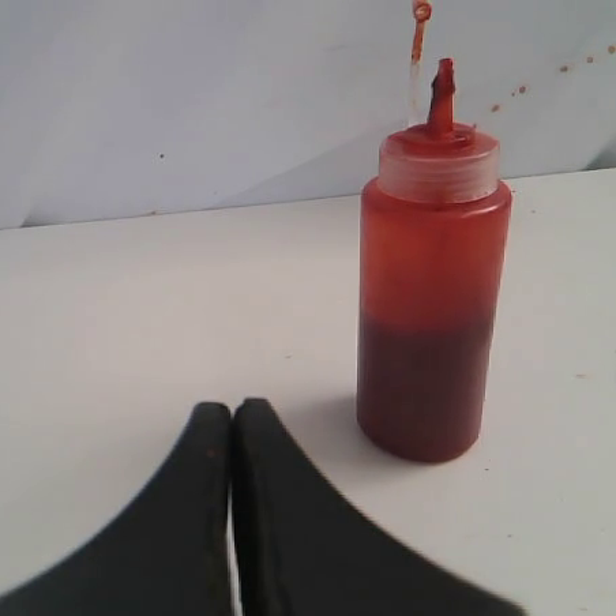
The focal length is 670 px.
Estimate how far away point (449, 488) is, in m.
0.353
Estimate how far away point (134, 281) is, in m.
0.579
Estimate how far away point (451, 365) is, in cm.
34.0
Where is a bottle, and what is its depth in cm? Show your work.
Position in the image: (438, 203)
Opposite edges: (361, 250), (500, 269)
Size in the image = sqrt((500 - 361)^2 + (269 - 250)^2) = 140 px
True size ≈ 6.6 cm
Distance = focal length * true size / size in the image = 670 * 6.6 / 140 = 31.6 cm
